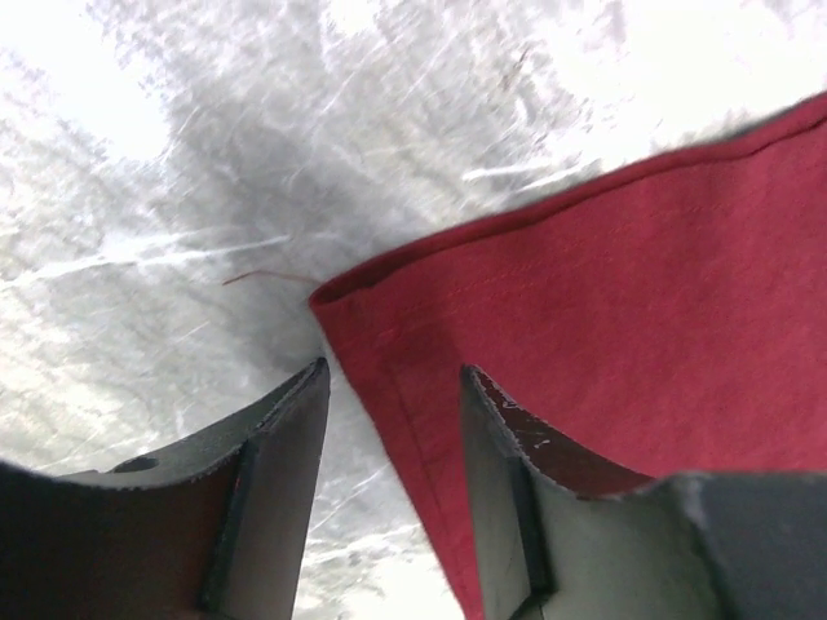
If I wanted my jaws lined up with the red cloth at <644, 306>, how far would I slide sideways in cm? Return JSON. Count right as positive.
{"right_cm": 8.4}
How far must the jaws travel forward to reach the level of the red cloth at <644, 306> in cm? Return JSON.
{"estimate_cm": 2.9}
